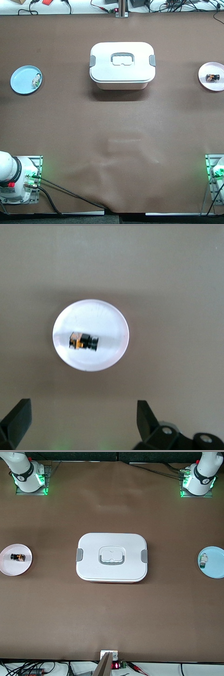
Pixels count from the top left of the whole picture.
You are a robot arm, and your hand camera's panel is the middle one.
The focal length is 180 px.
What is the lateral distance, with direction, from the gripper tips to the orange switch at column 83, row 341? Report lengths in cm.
From here, 1.9 centimetres to the left.
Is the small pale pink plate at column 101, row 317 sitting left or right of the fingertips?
Right, as far as I can tell.
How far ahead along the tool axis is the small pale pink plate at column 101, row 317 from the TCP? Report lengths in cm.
28.5 centimetres or so.
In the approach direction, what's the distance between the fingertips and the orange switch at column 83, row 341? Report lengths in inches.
It's 10.3 inches.
